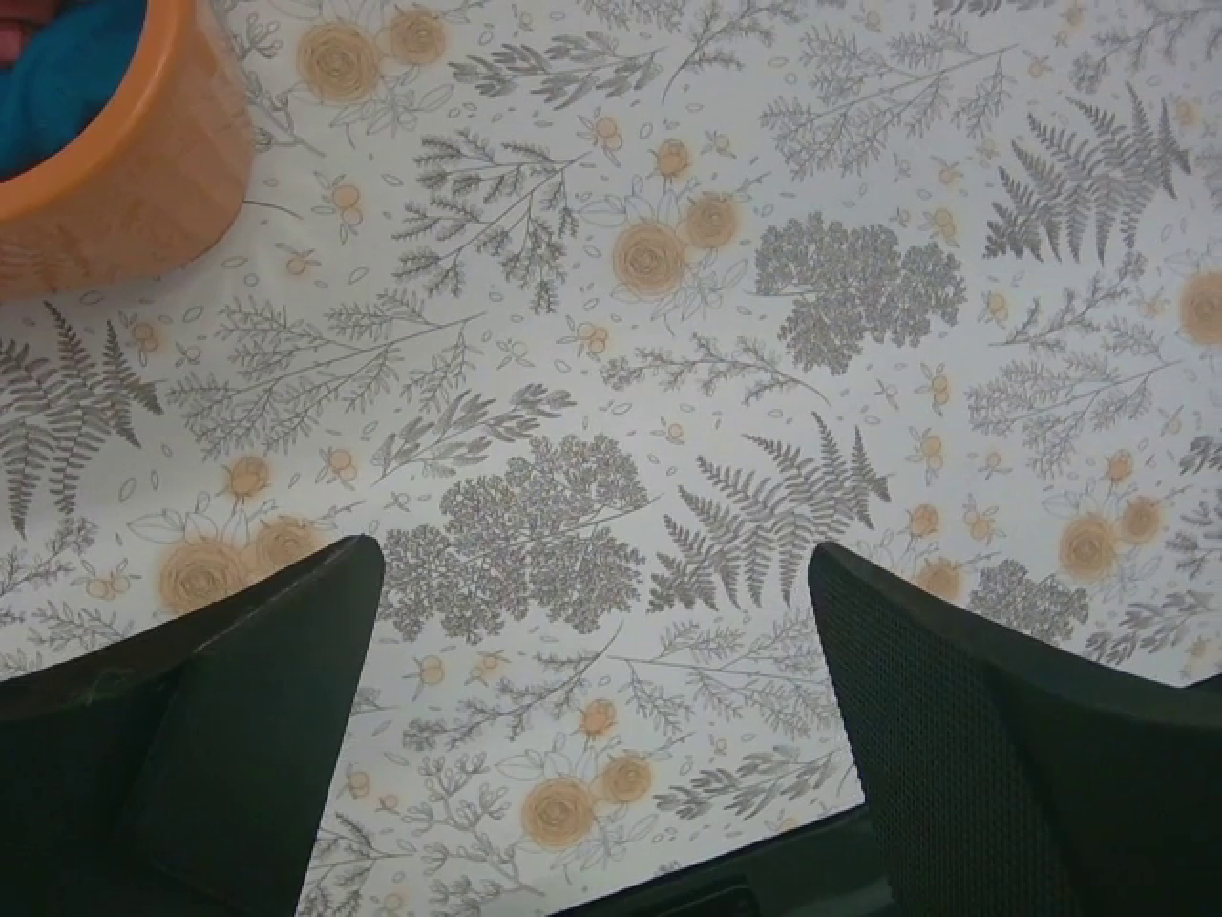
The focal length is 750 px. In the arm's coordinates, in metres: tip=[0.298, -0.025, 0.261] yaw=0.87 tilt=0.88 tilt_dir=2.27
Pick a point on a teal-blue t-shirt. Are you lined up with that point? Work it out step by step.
Teal-blue t-shirt: at (67, 79)
Going straight down, the gripper lands at: (497, 493)
Error right in the image ≈ -0.178 m
Error up in the image ≈ 0.170 m
Image right, in the arm's axes = (cos(yaw), sin(yaw)) = (cos(0.87), sin(0.87)) = (0.645, 0.764)
Image up, in the arm's axes = (-sin(yaw), cos(yaw)) = (-0.764, 0.645)
Move = error right · image right + error up · image up = -0.178 · (0.645, 0.764) + 0.170 · (-0.764, 0.645) = (-0.245, -0.026) m
Goal = tip + move = (0.298, -0.025) + (-0.245, -0.026) = (0.053, -0.051) m
Length of the move = √((-0.245)² + (-0.026)²) = 0.246 m
Lined up (within 0.02 m)? 0.246 ≥ 0.02, so no
